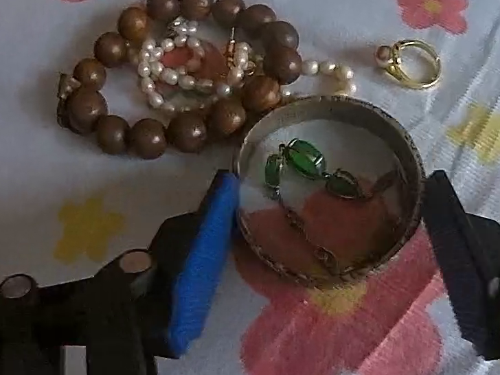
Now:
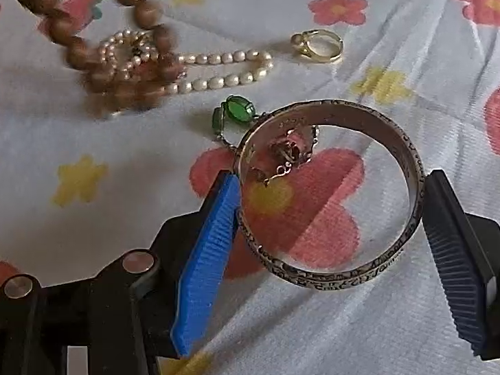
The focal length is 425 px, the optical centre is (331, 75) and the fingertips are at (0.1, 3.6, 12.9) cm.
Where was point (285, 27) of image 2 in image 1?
[363, 24]
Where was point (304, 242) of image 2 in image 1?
[376, 359]
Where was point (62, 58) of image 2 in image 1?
[73, 32]
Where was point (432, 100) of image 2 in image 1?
out of view
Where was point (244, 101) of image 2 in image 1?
[312, 151]
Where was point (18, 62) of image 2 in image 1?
[19, 31]
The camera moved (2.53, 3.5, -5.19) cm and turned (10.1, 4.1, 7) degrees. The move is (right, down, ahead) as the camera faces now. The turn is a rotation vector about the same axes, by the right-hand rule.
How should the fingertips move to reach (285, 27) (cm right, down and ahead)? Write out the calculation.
Match in image 1: (363, 24)
Lens distortion: small
Corrected for the turn = (363, 24) rotated by (-10.1, -4.1, -7) degrees = (331, 97)
Shift in y = 97 - 27 = 70 px
Pixels from centre = 97 - 75 = 22 px
Depth = (focal length * move down - pixels from centre * move ahead) / shift = (425 * 3.5 - 22 * (-5.19)) / 70 = (1487.5 - (-114.18)) / 70 = 1601.68 / 70 = 22.9 cm
Right of the camera = (x - centre x) * depth / focal length = (285 - 331) * 22.9 / 425 = -2.5 cm
Down from the camera = (y - centre y) * depth / focal length = (27 - 75) * 22.9 / 425 = -2.6 cm
Offset = (right, down, depth) - fingertips = (-2.5, -2.6, 22.9) - (0.1, 3.6, 12.9) = (-2.6, -6.2, 10.0) cm
If I closed now, would that point be between the fingertips? no
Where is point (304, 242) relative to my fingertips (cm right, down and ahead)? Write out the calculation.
Match in image 1: (376, 359)
Lens distortion: too large to triangulate
Estimated depth ~ 13.5 cm
Right of the camera ~ -0.9 cm
Down from the camera ~ 5.6 cm
Offset = (right, down, depth) - fingertips = (-0.9, 5.6, 13.5) - (0.1, 3.6, 12.9) = (-1.0, 2.0, 0.6) cm
If I closed now, would that point be between the fingertips? no
